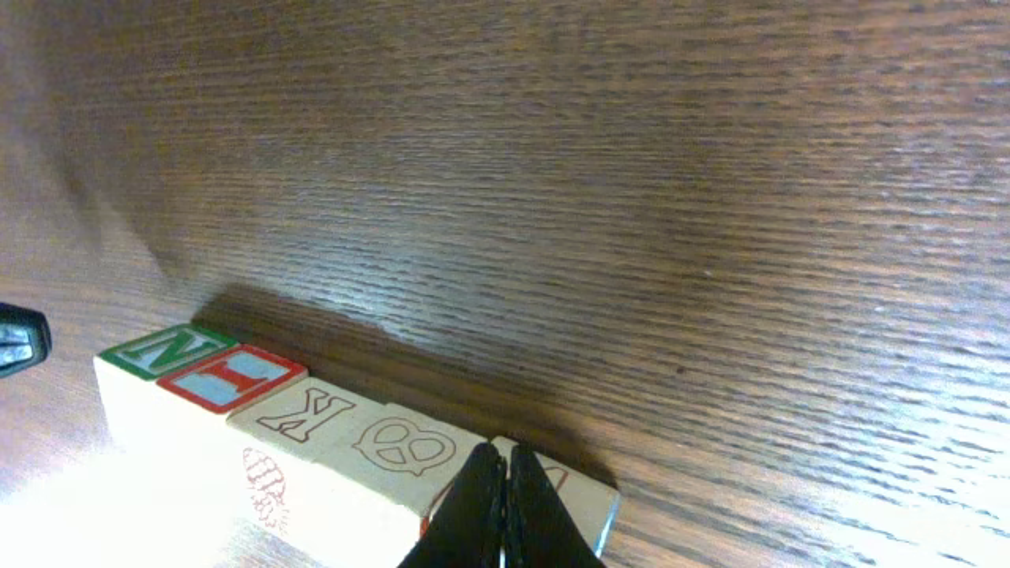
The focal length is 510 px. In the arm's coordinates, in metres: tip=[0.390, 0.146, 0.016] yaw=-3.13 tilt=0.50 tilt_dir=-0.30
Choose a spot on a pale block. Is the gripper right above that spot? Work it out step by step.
Pale block: pixel (591, 499)
Spot straight below the gripper: (550, 409)
Offset right in the picture ≈ 0.012 m
Offset up in the picture ≈ -0.016 m
Picture right, in the arm's axes = (cos(yaw), sin(yaw)) = (cos(-3.13), sin(-3.13)) = (-1.000, -0.012)
Picture up, in the arm's axes = (-sin(yaw), cos(yaw)) = (0.012, -1.000)
Move = offset right · picture right + offset up · picture up = 0.012 · (-1.000, -0.012) + (-0.016) · (0.012, -1.000) = (-0.012, 0.016) m
New position = tip + move = (0.390, 0.146) + (-0.012, 0.016) = (0.378, 0.162) m
Distance to move = √((-0.012)² + 0.016²) = 0.02000 m
Lined up (within 0.02 m)? 0.02000 ≥ 0.02, so no
